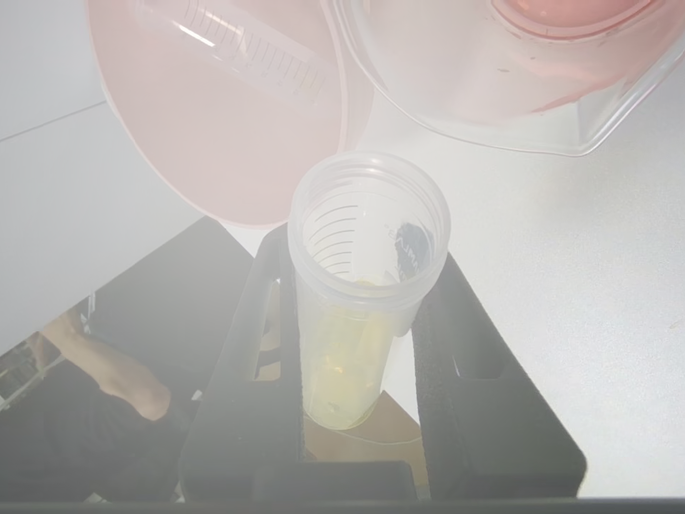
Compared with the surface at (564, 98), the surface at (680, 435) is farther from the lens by fourteen centimetres.
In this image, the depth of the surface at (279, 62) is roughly twenty-three centimetres.
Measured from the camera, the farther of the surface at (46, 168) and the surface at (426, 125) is the surface at (46, 168).
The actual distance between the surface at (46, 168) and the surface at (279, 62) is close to twenty-eight centimetres.
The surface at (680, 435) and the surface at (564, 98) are twenty-four centimetres apart.
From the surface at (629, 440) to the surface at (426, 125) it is twenty-six centimetres.
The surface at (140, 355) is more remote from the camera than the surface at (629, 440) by sixty centimetres.
